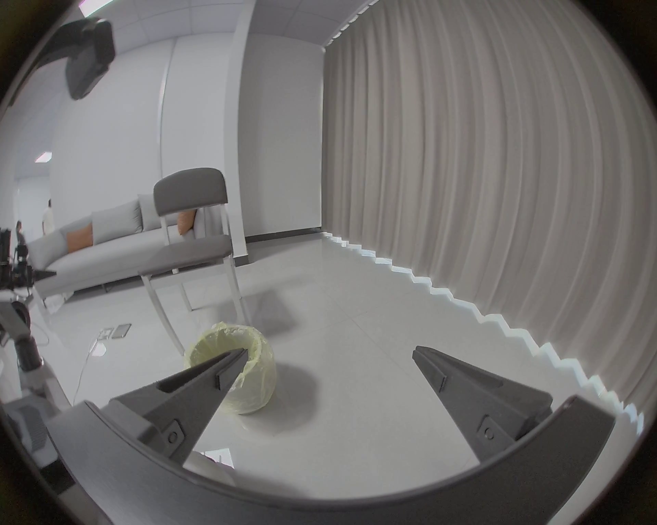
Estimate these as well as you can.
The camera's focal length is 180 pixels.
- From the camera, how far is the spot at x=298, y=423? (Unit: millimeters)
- Approx. 440 mm.
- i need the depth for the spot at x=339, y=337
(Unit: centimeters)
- Approx. 80.0 cm.
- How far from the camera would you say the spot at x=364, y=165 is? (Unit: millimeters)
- Approx. 1614 mm.
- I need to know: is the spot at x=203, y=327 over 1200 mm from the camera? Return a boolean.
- False
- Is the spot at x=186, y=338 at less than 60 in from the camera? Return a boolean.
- True
